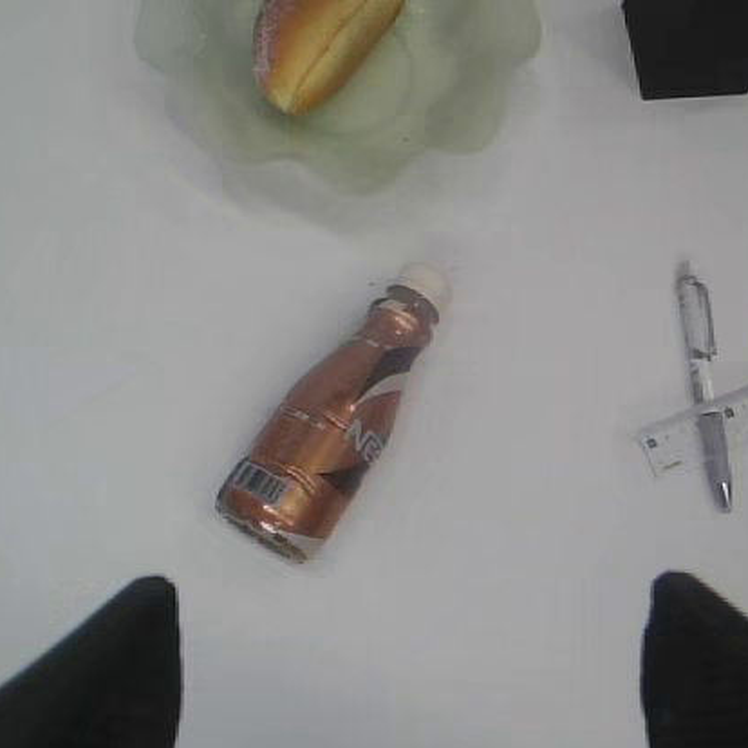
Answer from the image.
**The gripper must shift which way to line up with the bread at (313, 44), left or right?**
Left, that's it.

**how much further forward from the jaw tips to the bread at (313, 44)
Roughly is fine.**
0.41 meters forward.

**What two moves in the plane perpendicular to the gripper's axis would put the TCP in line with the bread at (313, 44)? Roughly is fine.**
It's 0.05 meters left and 0.08 meters up in the gripper's frame.

